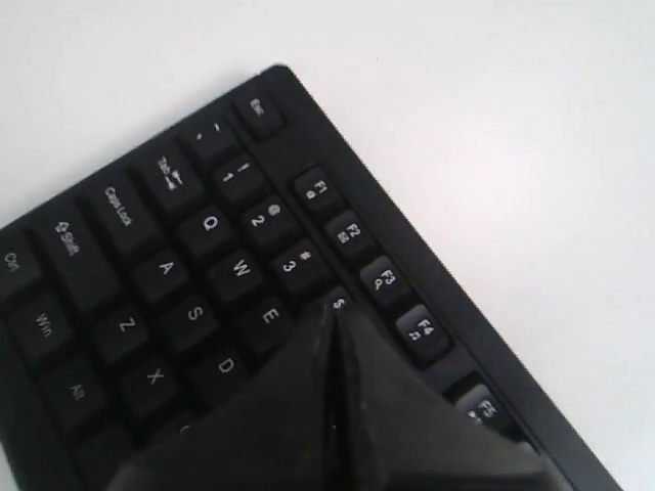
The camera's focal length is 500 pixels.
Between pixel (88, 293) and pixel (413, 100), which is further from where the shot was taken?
It's pixel (413, 100).

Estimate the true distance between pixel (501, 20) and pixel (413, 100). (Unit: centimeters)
Roughly 5.4 centimeters in a straight line.

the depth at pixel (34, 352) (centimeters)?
It's 15.5 centimeters away.

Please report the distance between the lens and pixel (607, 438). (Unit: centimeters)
Its depth is about 16.1 centimeters.

